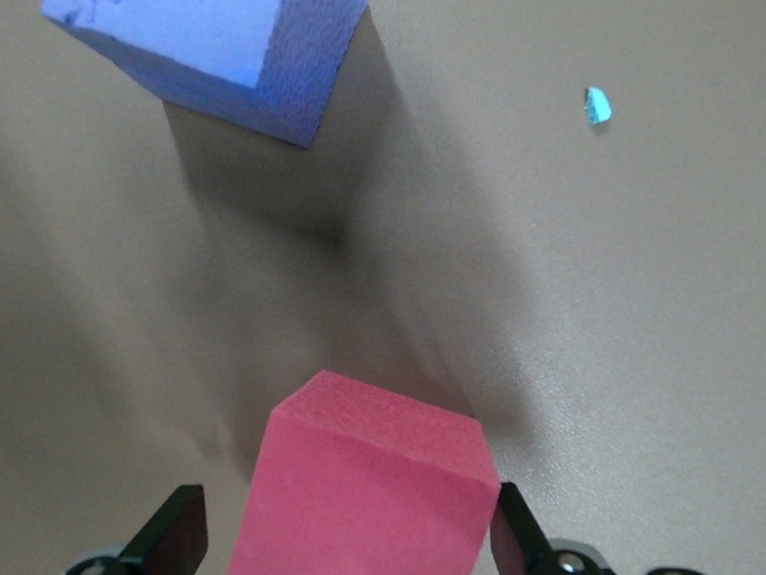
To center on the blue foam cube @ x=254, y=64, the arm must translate left.
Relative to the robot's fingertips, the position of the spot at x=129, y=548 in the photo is lower.
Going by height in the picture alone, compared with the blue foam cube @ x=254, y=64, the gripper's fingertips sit lower.
